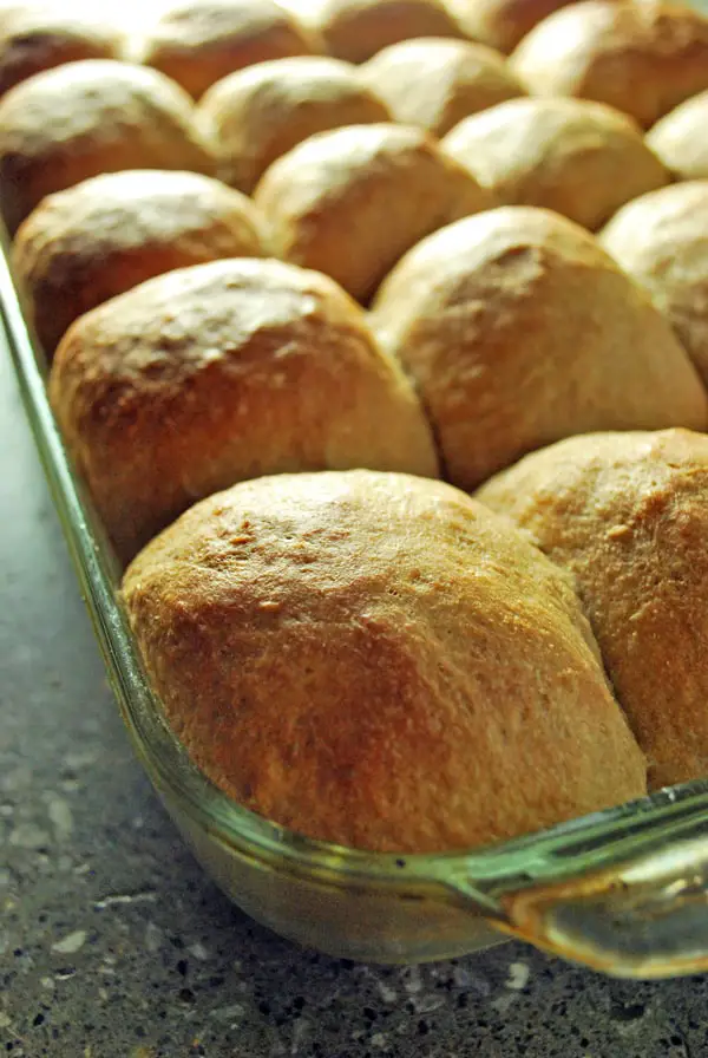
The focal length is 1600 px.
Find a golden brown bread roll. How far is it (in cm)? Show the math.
Pixel: (379, 663)
Opposite edges: (135, 563), (644, 772)
Apparent span = √((644 − 135)² + (772 − 563)²) = 550 px
Physical span ≈ 7.0 cm
Depth = focal length × physical span / apparent span = 1600 × 7.0 / 550 = 20.4 cm
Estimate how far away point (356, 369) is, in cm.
25.4
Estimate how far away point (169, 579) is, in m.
0.214
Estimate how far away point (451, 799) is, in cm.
19.5
